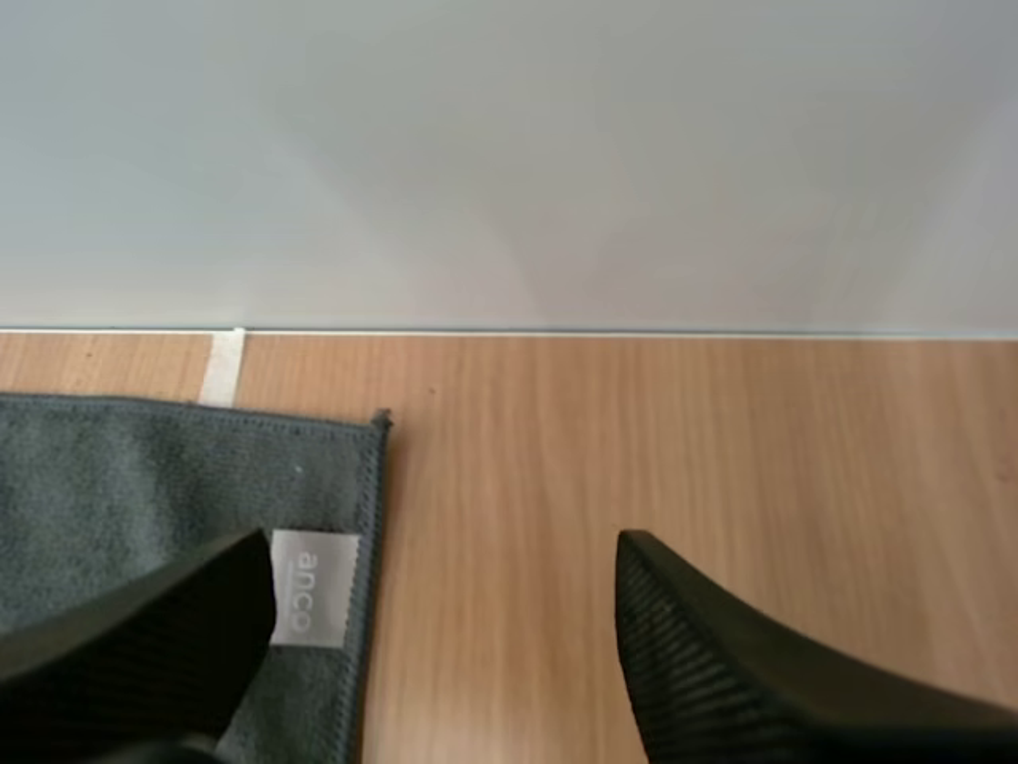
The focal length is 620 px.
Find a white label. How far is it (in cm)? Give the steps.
Position in the image: (310, 586)
Edges: (310, 647), (316, 533)
Apparent span = sqrt((316 - 310)**2 + (647 - 533)**2) = 114 px
Actual span ~ 3.2 cm
Distance from the camera = focal length * actual span / apparent span = 620 * 3.2 / 114 = 17.4 cm
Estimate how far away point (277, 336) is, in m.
0.21
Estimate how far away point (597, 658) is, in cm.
16.9
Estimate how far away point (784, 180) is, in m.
0.12
